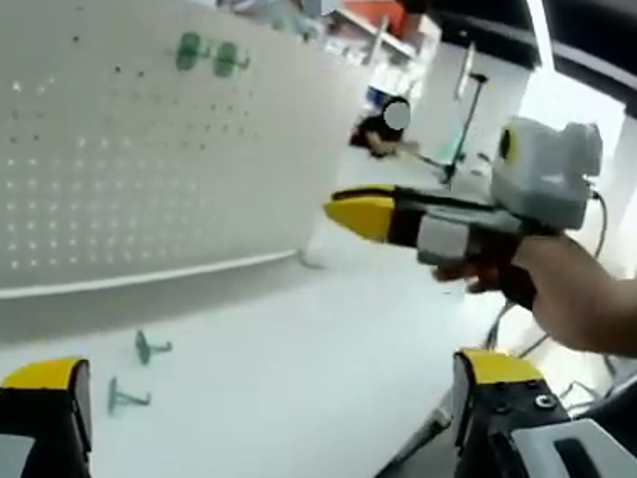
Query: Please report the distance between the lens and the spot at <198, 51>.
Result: The spot at <198, 51> sits about 34.2 cm away.
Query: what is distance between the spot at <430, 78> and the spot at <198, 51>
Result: approx 568.5 cm
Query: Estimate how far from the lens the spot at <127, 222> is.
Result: Somewhere near 39.6 cm.
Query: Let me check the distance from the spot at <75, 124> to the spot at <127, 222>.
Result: Approximately 14.6 cm.
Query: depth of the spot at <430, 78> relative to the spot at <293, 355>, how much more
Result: About 470.2 cm.
